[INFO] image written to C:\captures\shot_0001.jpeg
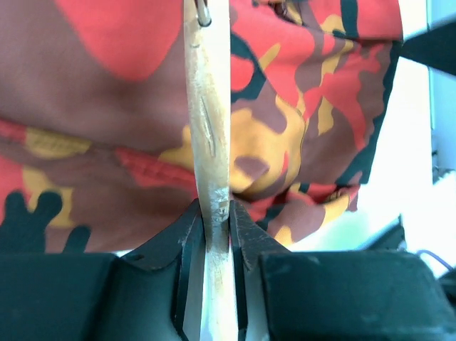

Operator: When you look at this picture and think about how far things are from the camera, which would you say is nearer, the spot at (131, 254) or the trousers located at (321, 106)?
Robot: the spot at (131, 254)
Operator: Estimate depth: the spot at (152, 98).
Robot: roughly 166 millimeters
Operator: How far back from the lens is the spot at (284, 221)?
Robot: roughly 232 millimeters
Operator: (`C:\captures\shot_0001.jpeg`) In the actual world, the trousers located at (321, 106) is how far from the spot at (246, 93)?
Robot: roughly 94 millimeters
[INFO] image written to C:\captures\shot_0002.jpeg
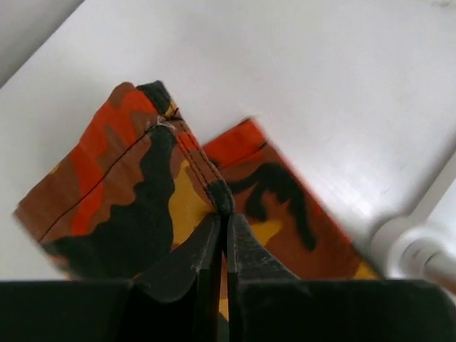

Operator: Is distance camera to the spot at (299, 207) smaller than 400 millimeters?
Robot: yep
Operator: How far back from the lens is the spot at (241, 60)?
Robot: roughly 268 millimeters
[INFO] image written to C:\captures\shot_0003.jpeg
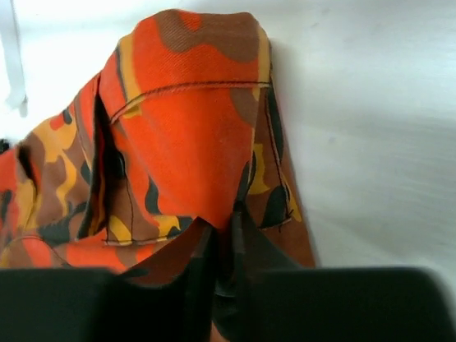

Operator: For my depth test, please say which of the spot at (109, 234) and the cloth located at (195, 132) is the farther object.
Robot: the spot at (109, 234)
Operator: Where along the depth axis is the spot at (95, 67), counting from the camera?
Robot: roughly 276 millimeters
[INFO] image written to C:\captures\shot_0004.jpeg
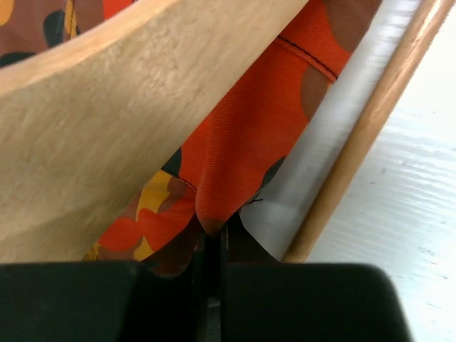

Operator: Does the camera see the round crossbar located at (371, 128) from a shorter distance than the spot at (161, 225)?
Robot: yep
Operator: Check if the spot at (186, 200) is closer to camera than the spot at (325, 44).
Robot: nope
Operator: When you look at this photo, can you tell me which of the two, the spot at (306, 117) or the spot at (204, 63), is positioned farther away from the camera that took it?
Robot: the spot at (306, 117)
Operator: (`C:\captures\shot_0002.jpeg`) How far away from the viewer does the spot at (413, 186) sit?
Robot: roughly 267 millimeters
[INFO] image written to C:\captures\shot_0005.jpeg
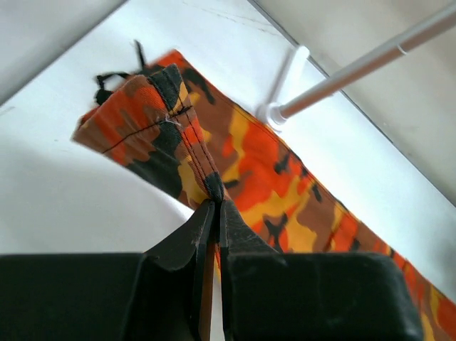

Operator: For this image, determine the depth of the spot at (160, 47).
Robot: roughly 456 millimeters
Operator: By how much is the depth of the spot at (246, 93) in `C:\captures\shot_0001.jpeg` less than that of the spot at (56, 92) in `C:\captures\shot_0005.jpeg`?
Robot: 178 millimeters
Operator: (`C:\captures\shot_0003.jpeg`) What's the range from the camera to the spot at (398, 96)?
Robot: roughly 129 millimeters
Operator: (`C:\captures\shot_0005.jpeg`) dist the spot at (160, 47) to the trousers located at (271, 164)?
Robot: roughly 268 millimeters
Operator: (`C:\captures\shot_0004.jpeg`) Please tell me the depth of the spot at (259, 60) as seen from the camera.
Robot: roughly 100 millimeters
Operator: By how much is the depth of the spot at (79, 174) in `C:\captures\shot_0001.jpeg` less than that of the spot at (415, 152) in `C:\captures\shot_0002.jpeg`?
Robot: 104 millimeters
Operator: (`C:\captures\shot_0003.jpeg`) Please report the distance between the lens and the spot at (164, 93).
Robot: roughly 127 millimeters
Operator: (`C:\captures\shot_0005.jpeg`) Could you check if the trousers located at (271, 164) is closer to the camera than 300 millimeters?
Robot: nope
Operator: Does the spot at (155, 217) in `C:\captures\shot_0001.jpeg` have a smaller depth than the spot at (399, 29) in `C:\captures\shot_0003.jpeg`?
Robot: nope
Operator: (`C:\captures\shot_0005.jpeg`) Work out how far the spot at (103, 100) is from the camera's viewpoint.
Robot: roughly 399 millimeters
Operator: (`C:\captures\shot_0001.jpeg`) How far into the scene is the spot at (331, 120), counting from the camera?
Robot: roughly 264 millimeters
